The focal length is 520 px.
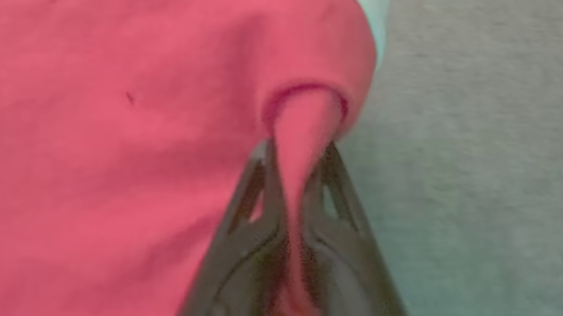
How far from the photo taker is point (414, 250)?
0.162 meters

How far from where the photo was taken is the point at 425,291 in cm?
15.6

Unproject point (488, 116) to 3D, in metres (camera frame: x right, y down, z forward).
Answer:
(0.074, -0.015, 0.187)

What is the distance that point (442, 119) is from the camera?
18.5 centimetres

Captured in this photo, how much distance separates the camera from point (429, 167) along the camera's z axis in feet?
0.577

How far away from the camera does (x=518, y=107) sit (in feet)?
0.619

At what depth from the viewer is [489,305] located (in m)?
0.154

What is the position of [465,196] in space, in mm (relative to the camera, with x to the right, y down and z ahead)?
(60, 12, 170)

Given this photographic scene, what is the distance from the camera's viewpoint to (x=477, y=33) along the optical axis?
0.207 meters

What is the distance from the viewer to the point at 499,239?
164 millimetres

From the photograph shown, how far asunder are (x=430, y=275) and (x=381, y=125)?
5.4 cm

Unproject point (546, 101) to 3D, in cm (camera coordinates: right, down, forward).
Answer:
(9.8, -2.1, 19.0)

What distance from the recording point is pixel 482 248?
0.162m
